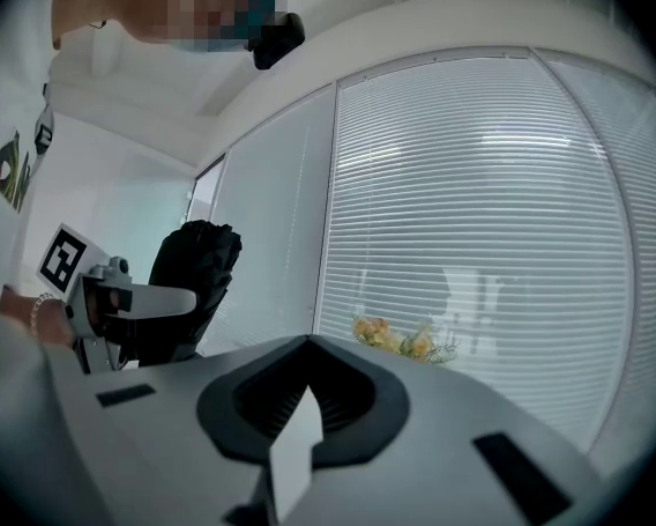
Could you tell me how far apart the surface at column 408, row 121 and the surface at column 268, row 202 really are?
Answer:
Roughly 73 cm
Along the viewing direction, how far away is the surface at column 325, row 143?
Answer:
Roughly 69 cm
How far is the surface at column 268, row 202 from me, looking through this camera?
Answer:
Roughly 83 cm
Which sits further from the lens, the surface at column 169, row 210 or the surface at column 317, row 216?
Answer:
The surface at column 169, row 210
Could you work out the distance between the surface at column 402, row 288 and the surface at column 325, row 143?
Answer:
Roughly 69 cm
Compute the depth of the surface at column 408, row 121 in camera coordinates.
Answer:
Roughly 51 cm
